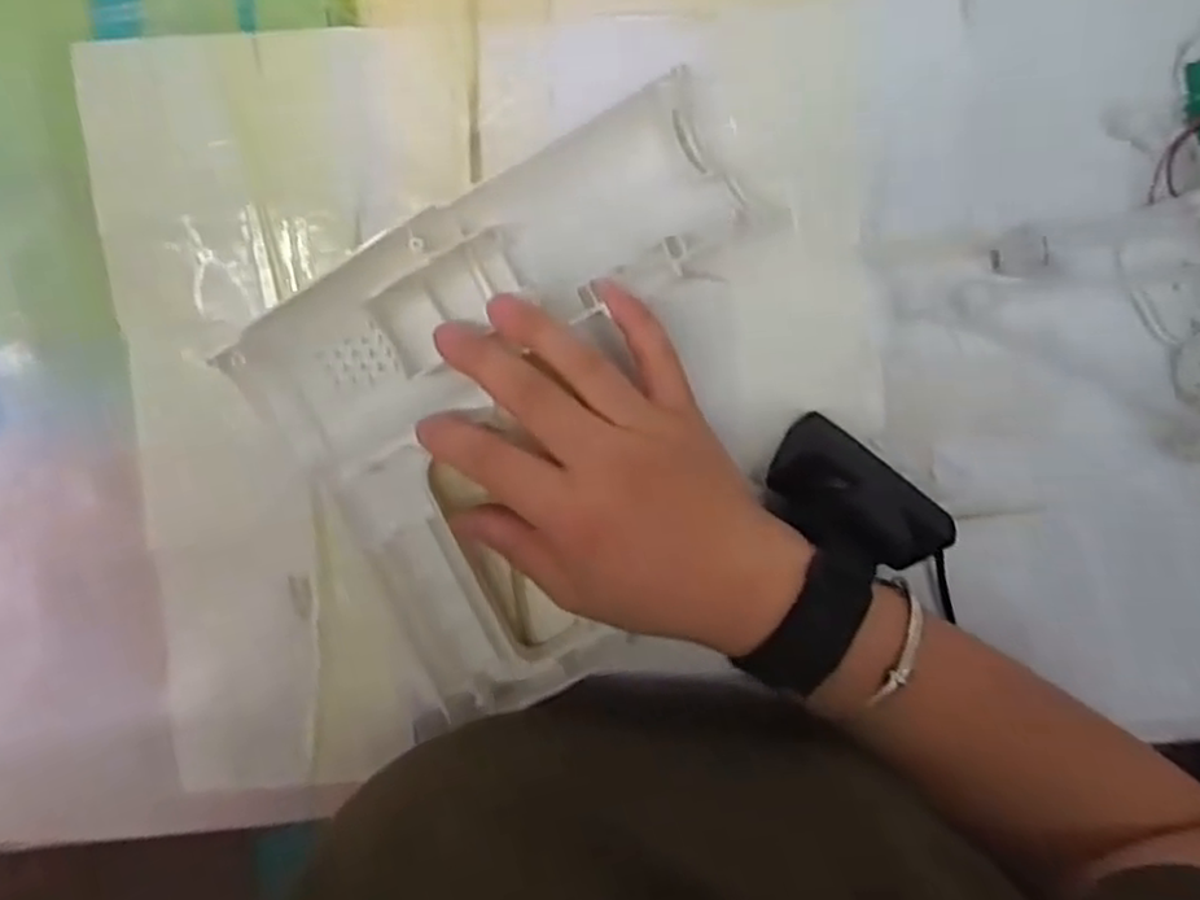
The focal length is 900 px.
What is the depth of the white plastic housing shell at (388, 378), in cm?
35.1
